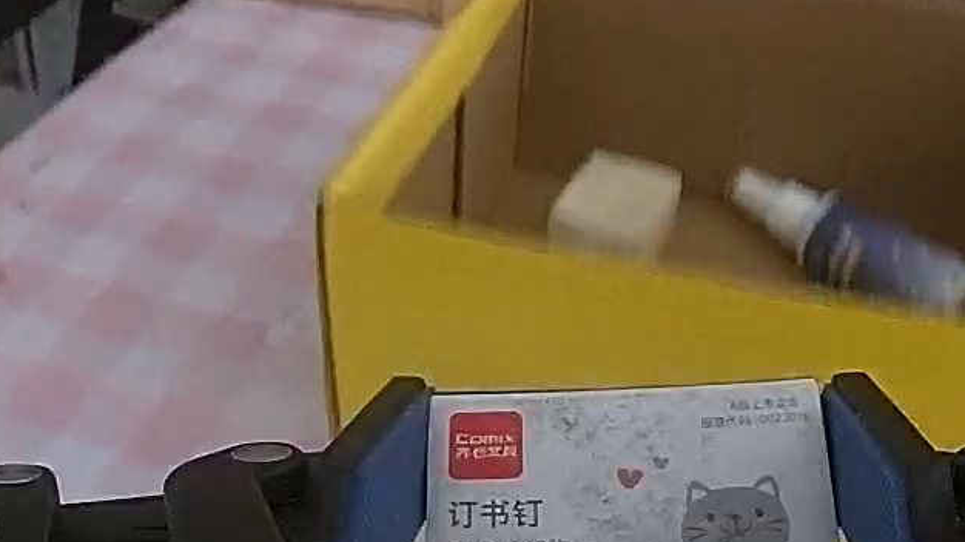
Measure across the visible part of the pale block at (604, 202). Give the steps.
Physical size ≈ 5.0 cm
Edges: (557, 193), (679, 217)
Size in pixels = √((679 − 557)² + (217 − 193)²) = 124 px
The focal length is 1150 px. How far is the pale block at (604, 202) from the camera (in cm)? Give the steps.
Distance from the camera = focal length × physical size / size in pixels = 1150 × 5.0 / 124 = 46.4 cm
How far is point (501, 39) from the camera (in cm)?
44.0
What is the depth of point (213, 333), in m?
0.408
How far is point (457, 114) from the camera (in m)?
0.396
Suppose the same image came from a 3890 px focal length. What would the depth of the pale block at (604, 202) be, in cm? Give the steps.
Distance from the camera = focal length × physical size / size in pixels = 3890 × 5.0 / 124 = 156.9 cm
